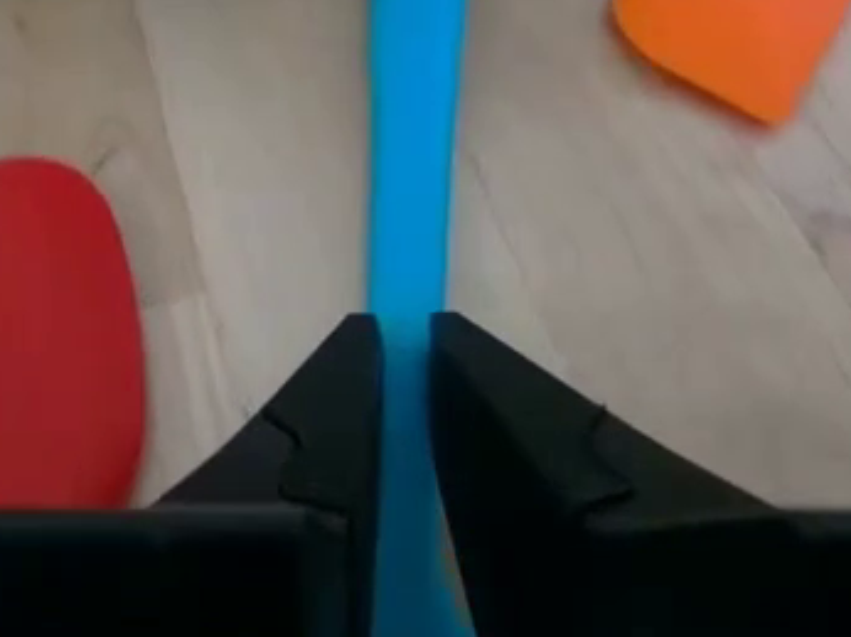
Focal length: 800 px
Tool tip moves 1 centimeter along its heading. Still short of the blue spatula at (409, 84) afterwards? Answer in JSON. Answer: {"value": true}
